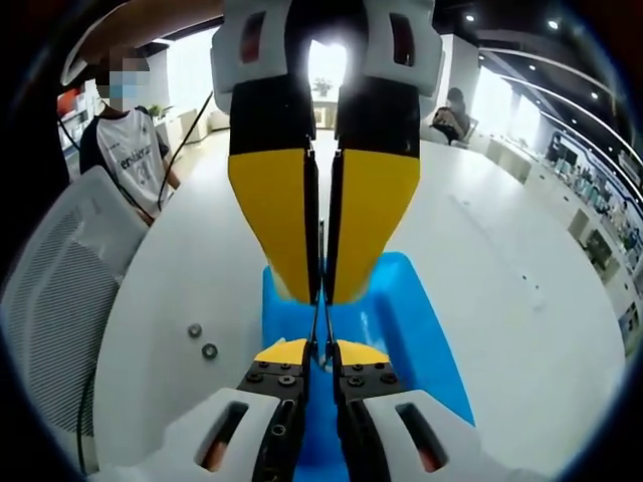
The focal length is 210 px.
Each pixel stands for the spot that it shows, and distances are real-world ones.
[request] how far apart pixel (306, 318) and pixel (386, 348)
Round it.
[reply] About 3 in
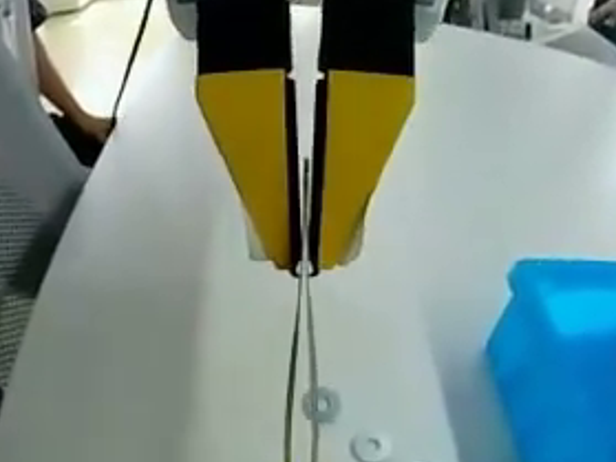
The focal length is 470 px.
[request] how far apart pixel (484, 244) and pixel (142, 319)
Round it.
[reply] About 8 in
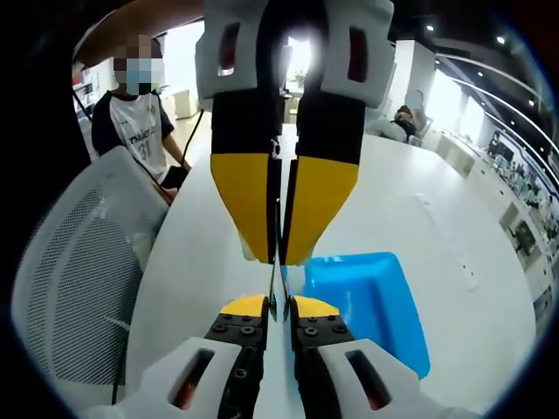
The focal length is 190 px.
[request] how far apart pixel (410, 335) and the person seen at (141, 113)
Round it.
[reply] About 38 in
